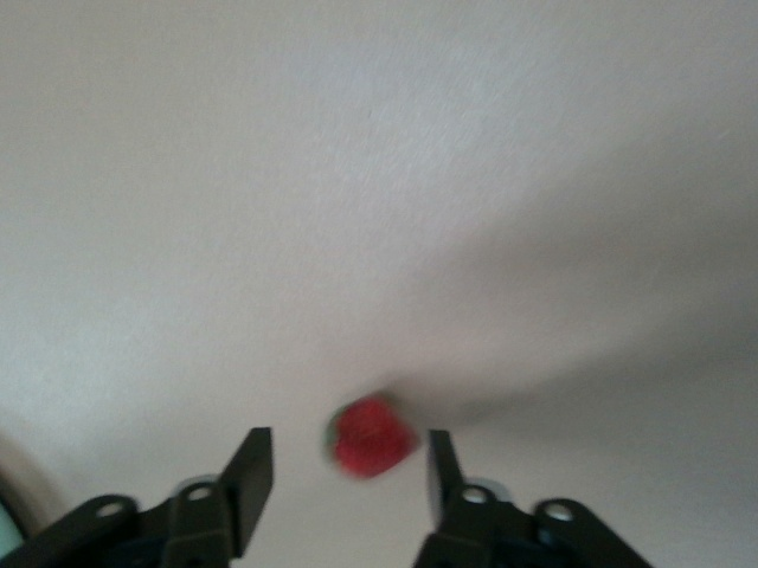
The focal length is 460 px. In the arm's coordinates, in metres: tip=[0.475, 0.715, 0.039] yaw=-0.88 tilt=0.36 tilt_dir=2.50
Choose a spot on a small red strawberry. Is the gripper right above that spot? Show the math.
Small red strawberry: at (370, 438)
Spot straight below the gripper: (387, 404)
Offset right in the image ≈ -0.005 m
Offset up in the image ≈ -0.013 m
Image right, in the arm's axes = (cos(yaw), sin(yaw)) = (cos(-0.88), sin(-0.88)) = (0.637, -0.771)
Image up, in the arm's axes = (-sin(yaw), cos(yaw)) = (0.771, 0.637)
Move = offset right × image right + offset up × image up = -0.005 × (0.637, -0.771) + (-0.013) × (0.771, 0.637) = (-0.013, -0.004) m
Goal = tip + move = (0.475, 0.715) + (-0.013, -0.004) = (0.462, 0.711) m
Distance to move = √((-0.013)² + (-0.004)²) = 0.014 m
Lined up (within 0.02 m)? 0.014 < 0.02, so yes
